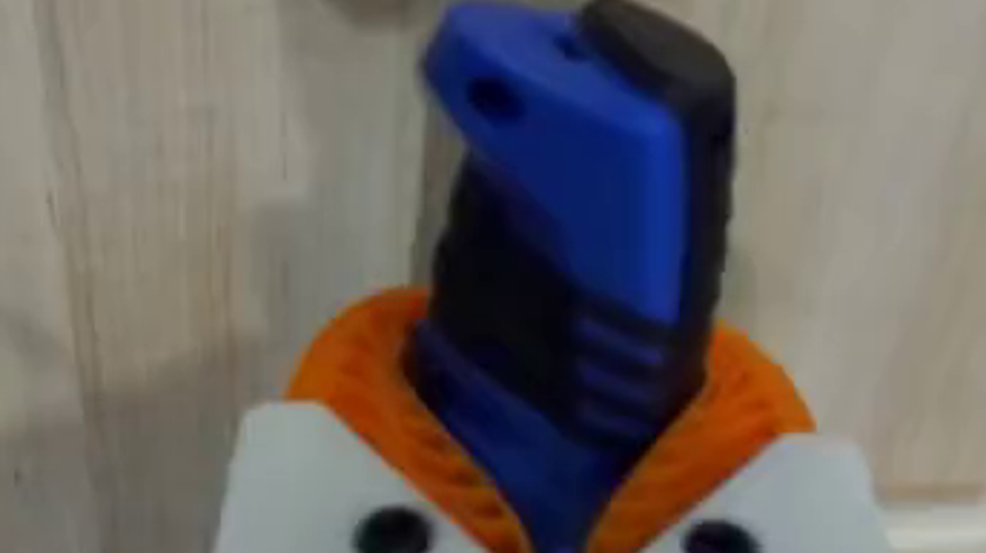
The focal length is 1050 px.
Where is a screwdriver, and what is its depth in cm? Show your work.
Position in the image: (577, 199)
Endpoints: (430, 312), (708, 325)
Apparent size = √((708 − 430)² + (325 − 312)²) = 278 px
True size ≈ 4.5 cm
Depth = focal length × true size ÷ apparent size = 1050 × 4.5 ÷ 278 = 17.0 cm
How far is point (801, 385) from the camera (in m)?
0.363
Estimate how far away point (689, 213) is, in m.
0.157
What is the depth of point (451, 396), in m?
0.172
